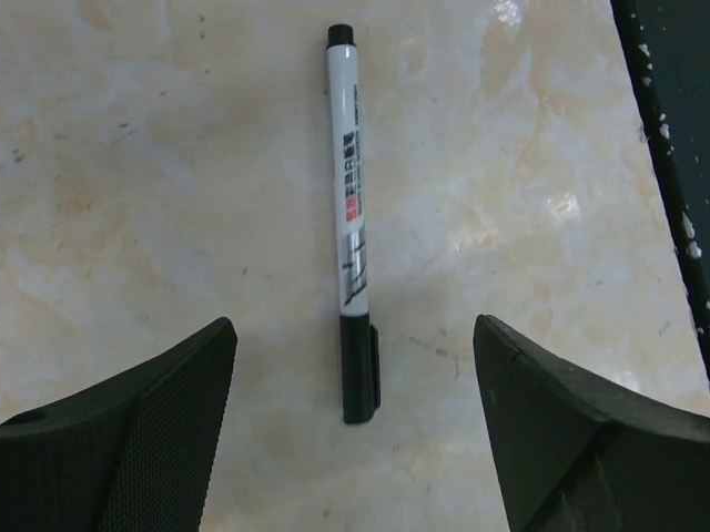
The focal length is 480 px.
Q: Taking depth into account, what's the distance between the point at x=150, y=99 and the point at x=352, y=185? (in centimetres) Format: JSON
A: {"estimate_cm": 8.0}
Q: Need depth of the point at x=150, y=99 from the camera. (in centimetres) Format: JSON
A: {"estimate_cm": 17.3}
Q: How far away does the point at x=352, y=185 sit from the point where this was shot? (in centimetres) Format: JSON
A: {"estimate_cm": 17.4}
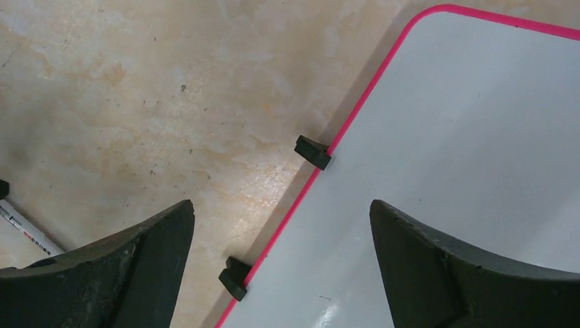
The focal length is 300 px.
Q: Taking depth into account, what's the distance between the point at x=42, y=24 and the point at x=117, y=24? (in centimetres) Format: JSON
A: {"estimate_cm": 5.8}
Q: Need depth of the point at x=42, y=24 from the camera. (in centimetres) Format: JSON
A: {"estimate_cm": 23.5}
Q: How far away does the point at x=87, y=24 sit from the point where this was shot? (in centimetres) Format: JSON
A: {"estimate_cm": 23.8}
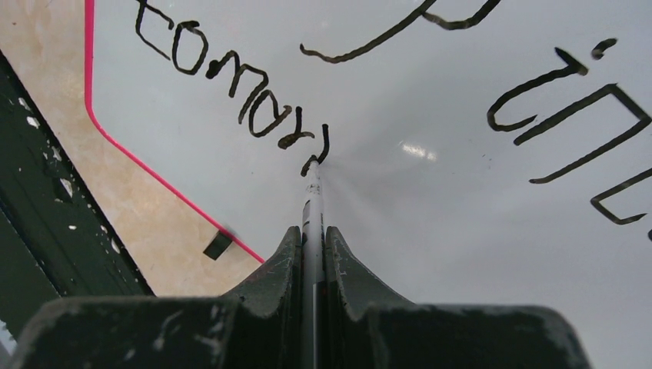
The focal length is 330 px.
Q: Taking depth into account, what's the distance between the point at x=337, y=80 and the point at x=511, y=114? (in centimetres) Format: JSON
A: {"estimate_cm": 7.7}
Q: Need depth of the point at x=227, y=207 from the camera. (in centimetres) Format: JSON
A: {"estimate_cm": 25.5}
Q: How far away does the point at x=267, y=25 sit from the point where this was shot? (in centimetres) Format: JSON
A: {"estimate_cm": 15.4}
